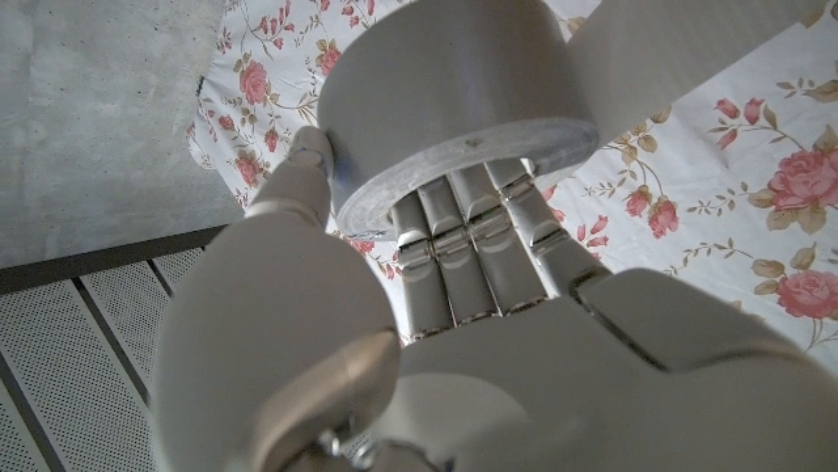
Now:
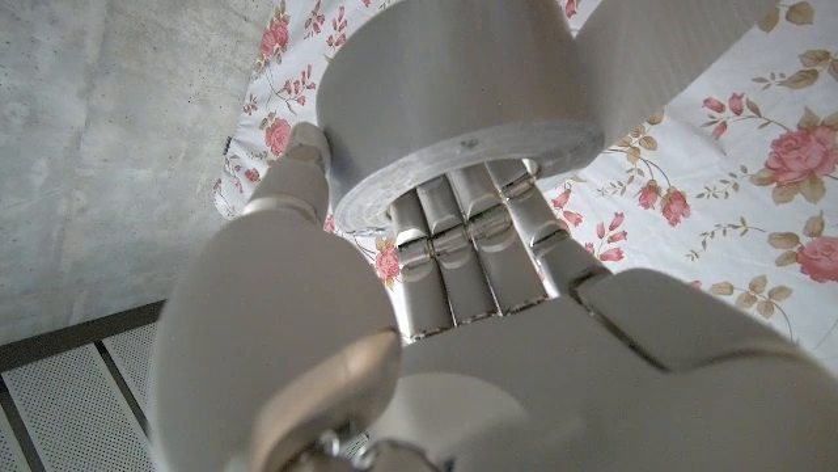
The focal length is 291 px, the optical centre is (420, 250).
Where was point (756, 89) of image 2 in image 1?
[778, 96]
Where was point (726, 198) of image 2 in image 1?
[718, 216]
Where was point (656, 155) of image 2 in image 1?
[653, 158]
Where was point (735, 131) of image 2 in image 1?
[744, 143]
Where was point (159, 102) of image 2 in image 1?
[119, 27]
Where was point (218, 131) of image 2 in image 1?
[192, 67]
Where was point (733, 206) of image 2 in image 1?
[724, 225]
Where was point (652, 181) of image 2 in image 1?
[644, 187]
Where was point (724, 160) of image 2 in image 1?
[725, 174]
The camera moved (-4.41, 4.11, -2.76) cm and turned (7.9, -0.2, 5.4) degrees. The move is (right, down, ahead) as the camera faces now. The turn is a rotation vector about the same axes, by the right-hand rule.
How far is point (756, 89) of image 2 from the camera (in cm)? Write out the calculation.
Same point in image 1: (778, 96)
Lens distortion: small, but non-square pixels can throw off triangulation
Depth by eye ≈ 37.4 cm
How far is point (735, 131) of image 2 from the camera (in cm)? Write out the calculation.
Same point in image 1: (744, 143)
Lens distortion: small, but non-square pixels can throw off triangulation
Depth by eye ≈ 38.8 cm
